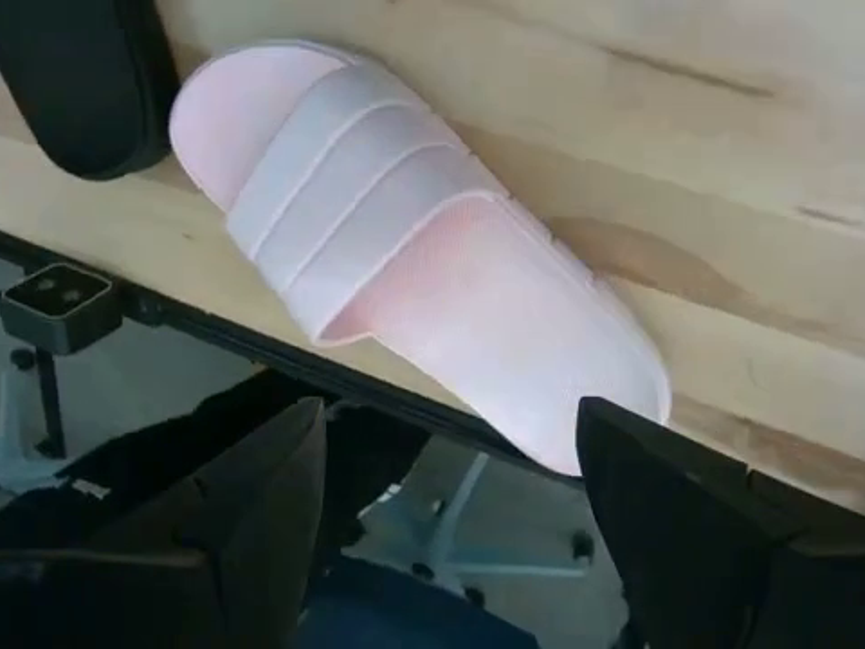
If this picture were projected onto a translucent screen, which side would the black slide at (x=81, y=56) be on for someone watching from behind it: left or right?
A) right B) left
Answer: A) right
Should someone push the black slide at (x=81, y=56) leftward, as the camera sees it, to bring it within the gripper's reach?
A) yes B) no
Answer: B) no
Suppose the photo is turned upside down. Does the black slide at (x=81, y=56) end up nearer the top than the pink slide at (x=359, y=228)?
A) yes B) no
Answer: B) no
